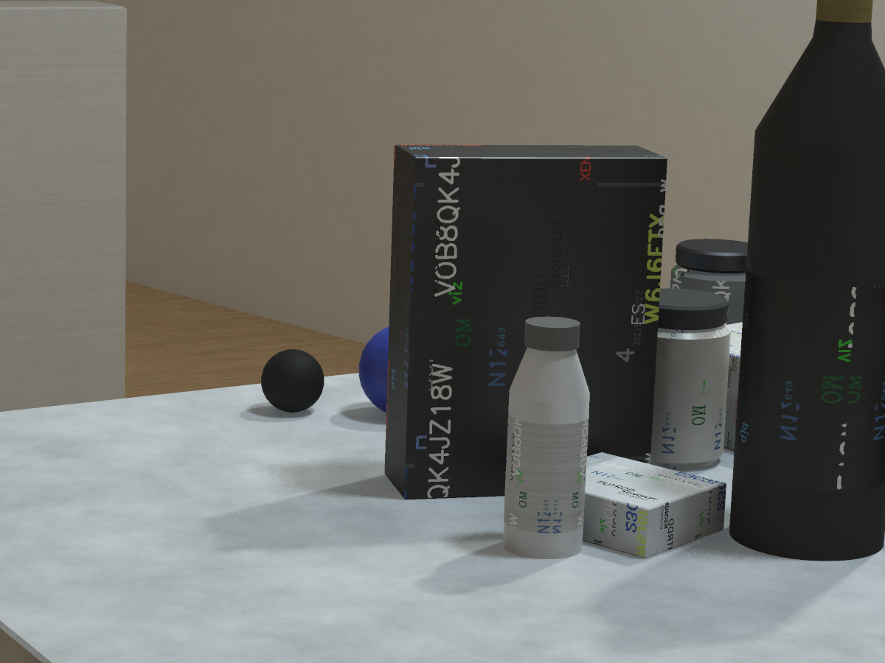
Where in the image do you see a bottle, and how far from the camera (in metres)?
(546, 444), 1.196 metres

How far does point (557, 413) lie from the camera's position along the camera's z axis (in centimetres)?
119.2

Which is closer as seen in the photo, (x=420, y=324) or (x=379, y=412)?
(x=420, y=324)

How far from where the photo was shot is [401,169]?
1.302 m

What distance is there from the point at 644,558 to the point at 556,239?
20.2cm

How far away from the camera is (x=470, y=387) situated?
4.285ft

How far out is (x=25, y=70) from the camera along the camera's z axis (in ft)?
11.593

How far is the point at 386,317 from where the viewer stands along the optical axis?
5213mm

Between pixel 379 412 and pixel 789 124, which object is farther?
pixel 379 412

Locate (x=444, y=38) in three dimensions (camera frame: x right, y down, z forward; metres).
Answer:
(0.004, -0.660, 4.960)

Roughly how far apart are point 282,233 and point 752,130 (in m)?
1.487

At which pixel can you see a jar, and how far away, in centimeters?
(690, 379), 138.0 centimeters

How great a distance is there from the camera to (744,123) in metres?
4.384

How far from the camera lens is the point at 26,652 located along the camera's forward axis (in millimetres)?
1053

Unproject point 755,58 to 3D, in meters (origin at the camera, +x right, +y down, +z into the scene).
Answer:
(0.617, -0.539, 4.345)

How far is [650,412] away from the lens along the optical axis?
1337mm

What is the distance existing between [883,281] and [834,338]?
41 millimetres

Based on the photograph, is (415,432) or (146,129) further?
(146,129)

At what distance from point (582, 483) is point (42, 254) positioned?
2.517 metres
